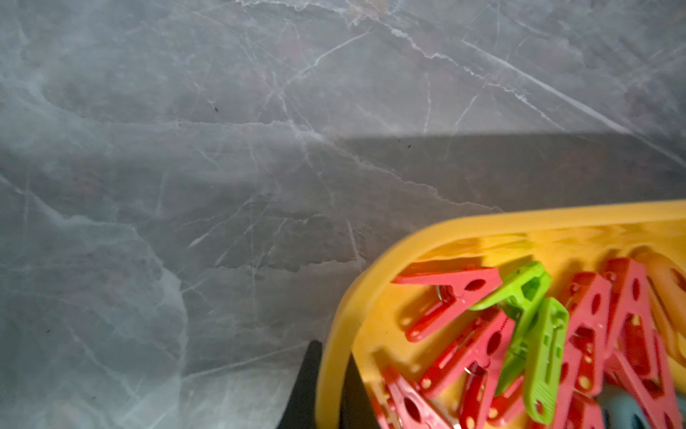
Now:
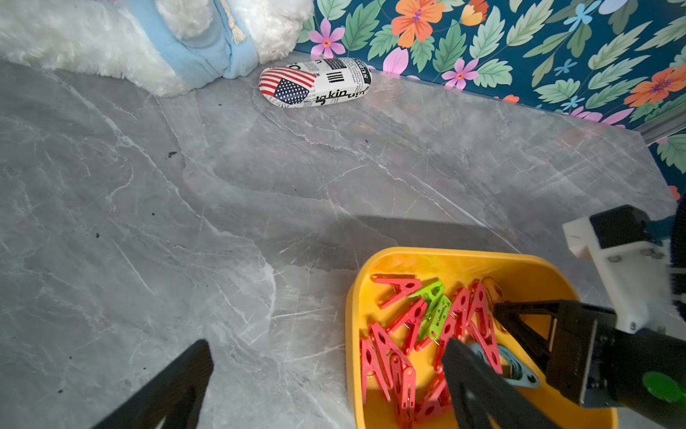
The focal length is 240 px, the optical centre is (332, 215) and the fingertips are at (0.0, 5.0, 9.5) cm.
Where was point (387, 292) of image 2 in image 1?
[423, 297]
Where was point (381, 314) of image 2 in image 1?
[409, 348]
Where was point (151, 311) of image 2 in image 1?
out of view
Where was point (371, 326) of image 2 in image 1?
[388, 385]
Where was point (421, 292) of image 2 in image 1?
[499, 296]
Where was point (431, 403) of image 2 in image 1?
out of view
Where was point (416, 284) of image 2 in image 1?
[489, 280]
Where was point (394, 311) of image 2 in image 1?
[440, 341]
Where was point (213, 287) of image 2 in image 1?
[61, 332]
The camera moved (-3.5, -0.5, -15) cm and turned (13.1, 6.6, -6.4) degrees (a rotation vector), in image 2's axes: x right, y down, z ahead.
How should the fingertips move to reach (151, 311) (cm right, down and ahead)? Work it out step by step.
Same point in image 1: out of view, so can't triangulate
Depth by eye: about 22.0 cm
Right of the camera: about -16.6 cm
Down from the camera: about 8.3 cm
Offset = (right, down, depth) - fingertips = (-16.6, 8.3, 22.0) - (0.0, 5.0, 9.5) = (-16.6, 3.3, 12.5) cm
Between the fingers? no
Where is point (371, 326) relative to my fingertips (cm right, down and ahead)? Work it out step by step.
Same point in image 1: (388, 385)
Lens distortion: small
With the camera's turn undone = (388, 385) rotated by (-13.1, -6.6, 6.4) degrees = (342, 486)
Shift in y = 486 - 326 = 160 px
Pixels from centre = 486 - 215 = 271 px
Depth = (focal length * move down - pixels from centre * move ahead) / shift = (240 * (-0.5) - 271 * (-15)) / 160 = (-120 - (-4065)) / 160 = 3945 / 160 = 24.7 cm
Right of the camera: about 4.0 cm
Down from the camera: about 10.7 cm
Offset = (right, down, depth) - fingertips = (4.0, 10.7, 24.7) - (0.0, 5.0, 9.5) = (4.0, 5.7, 15.2) cm
Between the fingers? no
